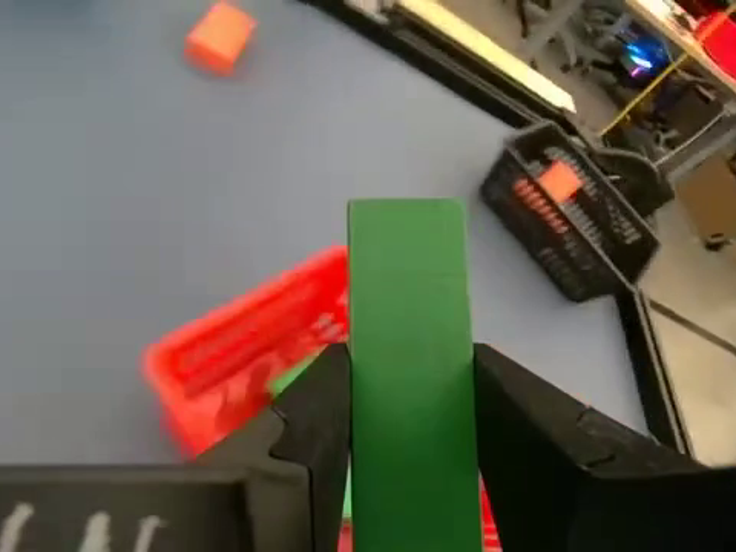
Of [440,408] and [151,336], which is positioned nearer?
[440,408]

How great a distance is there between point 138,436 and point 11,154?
0.492 ft

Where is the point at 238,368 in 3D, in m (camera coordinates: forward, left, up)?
(0.230, 0.061, -0.043)

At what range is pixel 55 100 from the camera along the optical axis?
261 mm

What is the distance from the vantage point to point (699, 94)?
126.34 inches

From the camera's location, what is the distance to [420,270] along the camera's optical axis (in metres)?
0.102

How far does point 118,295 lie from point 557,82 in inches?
134.39

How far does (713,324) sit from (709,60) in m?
1.269

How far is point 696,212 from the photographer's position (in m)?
3.167

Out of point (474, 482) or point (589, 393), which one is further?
point (589, 393)

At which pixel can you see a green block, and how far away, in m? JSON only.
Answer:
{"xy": [405, 331], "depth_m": 0.100}

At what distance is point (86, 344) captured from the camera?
20.6 centimetres

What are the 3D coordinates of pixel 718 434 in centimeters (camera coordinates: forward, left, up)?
(199.1, -140.0, -63.5)

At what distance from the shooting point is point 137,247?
9.49 inches

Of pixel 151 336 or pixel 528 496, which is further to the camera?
pixel 151 336

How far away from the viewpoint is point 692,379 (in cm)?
212.0

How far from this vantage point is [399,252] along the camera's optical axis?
0.103 meters

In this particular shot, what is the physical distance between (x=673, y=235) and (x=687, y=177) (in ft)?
2.105
